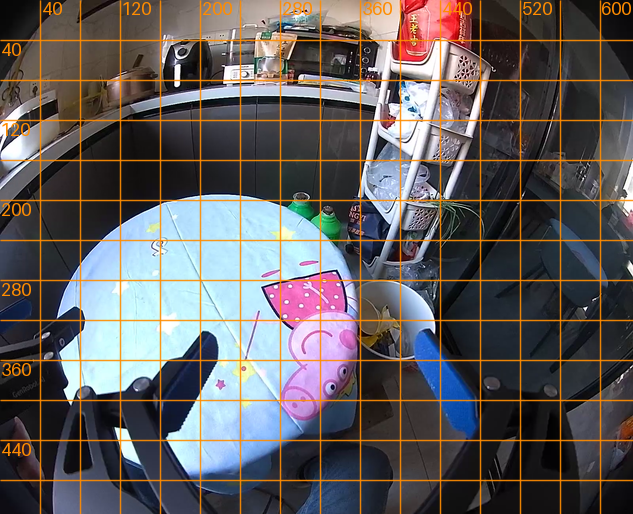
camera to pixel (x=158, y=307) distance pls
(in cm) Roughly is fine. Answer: about 31 cm
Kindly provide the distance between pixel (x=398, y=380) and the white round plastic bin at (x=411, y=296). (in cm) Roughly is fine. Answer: about 49 cm
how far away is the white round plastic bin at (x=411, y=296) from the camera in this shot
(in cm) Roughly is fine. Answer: about 53 cm
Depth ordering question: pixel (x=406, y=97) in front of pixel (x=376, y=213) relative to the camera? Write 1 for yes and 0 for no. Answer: 1
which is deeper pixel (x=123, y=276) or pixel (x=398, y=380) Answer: pixel (x=398, y=380)
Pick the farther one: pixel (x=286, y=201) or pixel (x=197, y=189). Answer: pixel (x=286, y=201)
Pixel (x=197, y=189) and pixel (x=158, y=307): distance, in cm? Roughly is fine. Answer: about 97 cm
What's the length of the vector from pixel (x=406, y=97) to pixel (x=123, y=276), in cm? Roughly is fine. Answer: about 94 cm
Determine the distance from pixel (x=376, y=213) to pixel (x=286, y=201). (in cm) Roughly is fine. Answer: about 51 cm
